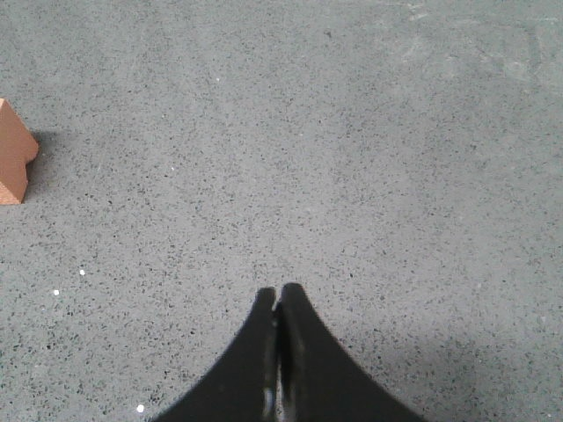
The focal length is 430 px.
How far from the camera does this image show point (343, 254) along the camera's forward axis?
337 mm

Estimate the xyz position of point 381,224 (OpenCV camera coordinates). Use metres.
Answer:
(0.084, 0.019, 0.352)

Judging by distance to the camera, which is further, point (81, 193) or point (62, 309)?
point (81, 193)

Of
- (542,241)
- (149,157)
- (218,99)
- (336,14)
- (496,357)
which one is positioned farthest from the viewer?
(336,14)

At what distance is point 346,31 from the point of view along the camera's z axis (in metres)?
0.49

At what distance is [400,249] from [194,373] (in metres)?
0.18

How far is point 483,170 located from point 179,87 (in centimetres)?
29.7

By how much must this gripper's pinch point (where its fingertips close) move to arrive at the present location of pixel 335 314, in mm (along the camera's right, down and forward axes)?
(38, 50, 195)

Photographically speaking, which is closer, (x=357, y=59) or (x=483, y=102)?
(x=483, y=102)

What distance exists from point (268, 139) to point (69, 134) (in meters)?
0.18

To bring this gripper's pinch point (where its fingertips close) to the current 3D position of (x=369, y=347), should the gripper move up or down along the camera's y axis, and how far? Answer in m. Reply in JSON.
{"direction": "down", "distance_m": 0.069}

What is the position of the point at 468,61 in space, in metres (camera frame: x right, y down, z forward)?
(0.200, -0.147, 0.461)

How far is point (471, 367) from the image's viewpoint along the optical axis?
294 millimetres

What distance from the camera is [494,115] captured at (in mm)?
419

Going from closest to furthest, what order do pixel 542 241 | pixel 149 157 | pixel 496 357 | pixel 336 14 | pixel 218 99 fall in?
1. pixel 496 357
2. pixel 542 241
3. pixel 149 157
4. pixel 218 99
5. pixel 336 14

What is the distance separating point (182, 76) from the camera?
0.45m

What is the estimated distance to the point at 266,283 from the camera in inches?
12.74

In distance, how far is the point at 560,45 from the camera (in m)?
0.48

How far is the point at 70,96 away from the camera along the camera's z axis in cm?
42.8

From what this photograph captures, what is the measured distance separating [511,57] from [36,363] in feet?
1.69

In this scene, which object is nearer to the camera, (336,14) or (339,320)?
(339,320)

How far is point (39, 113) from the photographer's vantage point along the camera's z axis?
41.5cm

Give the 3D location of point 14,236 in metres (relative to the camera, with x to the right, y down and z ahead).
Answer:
(-0.208, 0.028, 0.344)

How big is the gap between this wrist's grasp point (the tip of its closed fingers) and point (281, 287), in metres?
0.21

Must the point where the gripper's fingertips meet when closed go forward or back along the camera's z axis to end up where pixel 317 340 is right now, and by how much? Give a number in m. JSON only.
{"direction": "back", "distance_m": 0.032}

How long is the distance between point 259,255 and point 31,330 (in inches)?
6.58

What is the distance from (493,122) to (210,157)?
0.27 m
